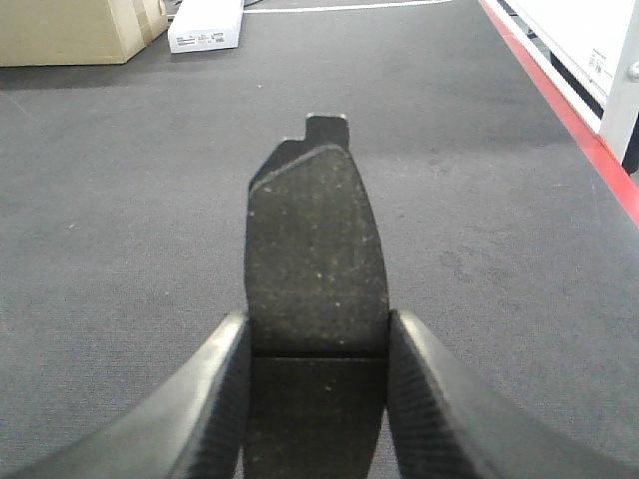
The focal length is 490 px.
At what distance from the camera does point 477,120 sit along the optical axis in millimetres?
707

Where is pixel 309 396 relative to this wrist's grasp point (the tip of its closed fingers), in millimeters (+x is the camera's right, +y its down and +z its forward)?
(-3, 12, 0)

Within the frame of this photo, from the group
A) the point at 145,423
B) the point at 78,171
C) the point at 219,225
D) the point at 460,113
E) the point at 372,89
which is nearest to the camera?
the point at 145,423

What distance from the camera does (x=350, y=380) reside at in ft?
0.39

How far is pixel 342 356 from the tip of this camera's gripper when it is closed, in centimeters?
0.6

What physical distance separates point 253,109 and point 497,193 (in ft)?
1.36

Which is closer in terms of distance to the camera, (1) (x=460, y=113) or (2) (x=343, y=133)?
(2) (x=343, y=133)

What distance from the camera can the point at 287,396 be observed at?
121mm

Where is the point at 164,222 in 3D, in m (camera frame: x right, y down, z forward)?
(-0.176, -0.002, 0.562)

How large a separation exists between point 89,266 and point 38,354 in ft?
0.36

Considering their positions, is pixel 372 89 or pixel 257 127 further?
pixel 372 89

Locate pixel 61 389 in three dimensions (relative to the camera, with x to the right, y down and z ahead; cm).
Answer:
(-20.3, 13.1, 39.1)

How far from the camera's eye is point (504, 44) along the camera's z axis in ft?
3.08

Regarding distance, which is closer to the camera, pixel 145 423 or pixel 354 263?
pixel 145 423

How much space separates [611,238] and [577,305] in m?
0.11

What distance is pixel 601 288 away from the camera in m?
0.43

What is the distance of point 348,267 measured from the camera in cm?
11.9

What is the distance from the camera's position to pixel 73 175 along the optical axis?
2.165 ft

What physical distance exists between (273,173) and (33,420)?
36.0cm

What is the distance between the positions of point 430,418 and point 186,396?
4.1cm

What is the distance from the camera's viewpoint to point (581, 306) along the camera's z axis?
421 mm

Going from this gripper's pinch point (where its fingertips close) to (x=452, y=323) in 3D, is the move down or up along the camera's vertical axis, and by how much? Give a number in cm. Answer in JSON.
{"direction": "down", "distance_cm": 5.4}

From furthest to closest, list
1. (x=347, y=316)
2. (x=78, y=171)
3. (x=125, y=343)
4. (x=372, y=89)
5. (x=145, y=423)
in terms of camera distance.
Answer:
(x=372, y=89) → (x=78, y=171) → (x=125, y=343) → (x=347, y=316) → (x=145, y=423)

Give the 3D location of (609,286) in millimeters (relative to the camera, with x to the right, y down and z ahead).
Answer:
(254, 56, 436)

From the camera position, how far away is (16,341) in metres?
0.43

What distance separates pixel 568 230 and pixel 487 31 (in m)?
0.64

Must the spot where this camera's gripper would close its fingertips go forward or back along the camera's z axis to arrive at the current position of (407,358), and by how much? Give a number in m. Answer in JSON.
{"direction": "back", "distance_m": 0.021}
